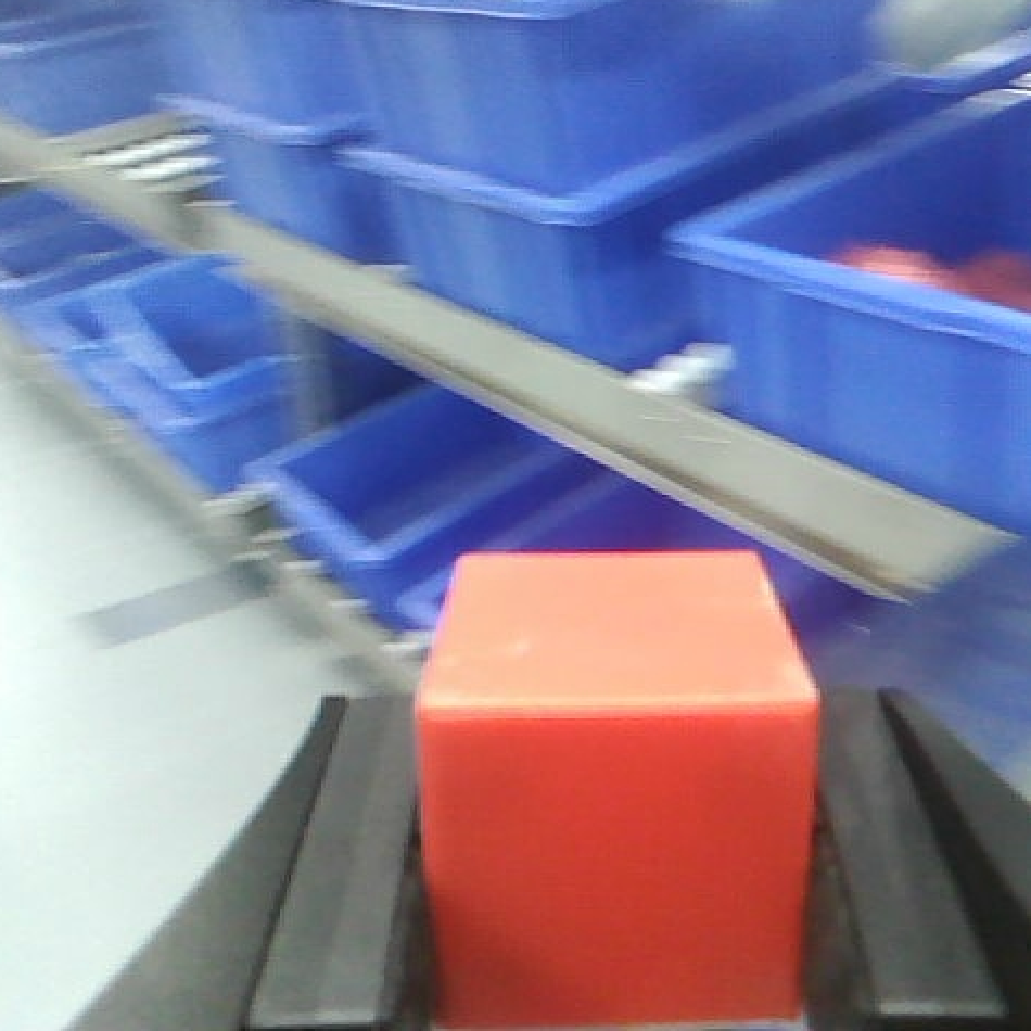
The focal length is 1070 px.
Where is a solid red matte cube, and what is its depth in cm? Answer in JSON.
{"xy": [617, 704], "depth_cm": 9.0}
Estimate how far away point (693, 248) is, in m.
0.796
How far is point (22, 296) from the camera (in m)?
2.378
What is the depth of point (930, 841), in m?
0.093
